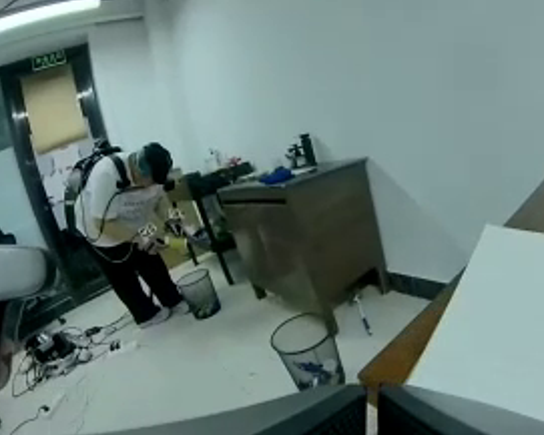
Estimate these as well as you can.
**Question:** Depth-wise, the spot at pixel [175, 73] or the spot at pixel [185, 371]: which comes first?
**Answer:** spot at pixel [185, 371]

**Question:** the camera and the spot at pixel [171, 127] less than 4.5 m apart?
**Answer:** yep

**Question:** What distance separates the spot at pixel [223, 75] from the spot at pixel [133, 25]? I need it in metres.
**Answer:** 1.72

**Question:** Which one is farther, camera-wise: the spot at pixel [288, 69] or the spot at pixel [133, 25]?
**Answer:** spot at pixel [133, 25]

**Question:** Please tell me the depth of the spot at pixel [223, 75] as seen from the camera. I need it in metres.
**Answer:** 2.21

